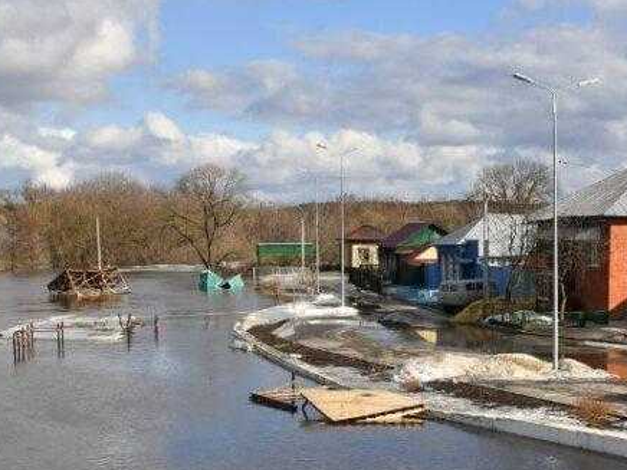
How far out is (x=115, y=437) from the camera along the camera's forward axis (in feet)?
90.3

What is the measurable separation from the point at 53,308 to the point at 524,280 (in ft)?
113

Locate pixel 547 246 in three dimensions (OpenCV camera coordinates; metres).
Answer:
(10.65, 0.55, 53.17)

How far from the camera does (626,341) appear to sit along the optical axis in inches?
1766

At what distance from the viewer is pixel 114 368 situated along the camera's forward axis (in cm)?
4234

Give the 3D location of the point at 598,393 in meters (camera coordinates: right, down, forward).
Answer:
(7.78, 4.30, 31.34)

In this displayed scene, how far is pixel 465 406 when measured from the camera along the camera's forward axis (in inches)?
1163

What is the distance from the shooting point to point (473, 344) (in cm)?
4614

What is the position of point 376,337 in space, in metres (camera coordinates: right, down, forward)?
(2.71, 4.41, 50.16)

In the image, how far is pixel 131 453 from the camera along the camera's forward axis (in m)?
25.4

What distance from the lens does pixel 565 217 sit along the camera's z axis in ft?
179

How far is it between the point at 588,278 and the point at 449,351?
12.4m

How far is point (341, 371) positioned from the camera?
37.7 m

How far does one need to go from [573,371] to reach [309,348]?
13.4 meters

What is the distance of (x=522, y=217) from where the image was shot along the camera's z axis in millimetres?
66441

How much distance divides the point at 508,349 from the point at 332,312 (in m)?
22.1
